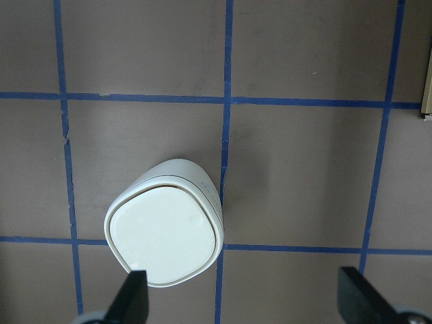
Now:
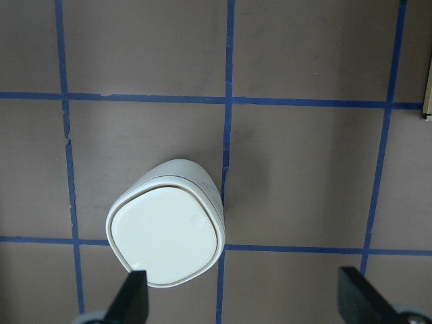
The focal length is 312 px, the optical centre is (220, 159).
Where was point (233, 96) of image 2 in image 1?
[232, 95]
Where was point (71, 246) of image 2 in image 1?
[70, 246]
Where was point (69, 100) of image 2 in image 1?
[68, 100]
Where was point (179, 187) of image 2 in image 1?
[178, 187]
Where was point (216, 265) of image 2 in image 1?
[214, 265]
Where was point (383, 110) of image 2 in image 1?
[381, 110]
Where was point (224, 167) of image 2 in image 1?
[223, 167]
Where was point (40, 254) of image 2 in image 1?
[39, 254]
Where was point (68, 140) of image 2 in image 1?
[67, 140]
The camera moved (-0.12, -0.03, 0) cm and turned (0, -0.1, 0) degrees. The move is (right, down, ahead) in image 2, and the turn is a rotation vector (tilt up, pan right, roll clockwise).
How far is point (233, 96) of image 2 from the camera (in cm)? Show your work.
Same point in image 1: (232, 95)
Lens distortion: small
With the camera's turn undone = (232, 95) rotated by (0, 0.1, 0) degrees = (233, 95)
Disparity in y = 95 - 96 = -1 px, too small to triangulate
Depth ~ 45.9 cm
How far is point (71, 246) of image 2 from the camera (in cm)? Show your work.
Same point in image 1: (70, 246)
Lens distortion: small
With the camera's turn undone = (70, 246) rotated by (0, 0.1, 0) degrees = (71, 246)
Disparity in x = 71 - 71 = 0 px, too small to triangulate
Depth ~ 52.3 cm
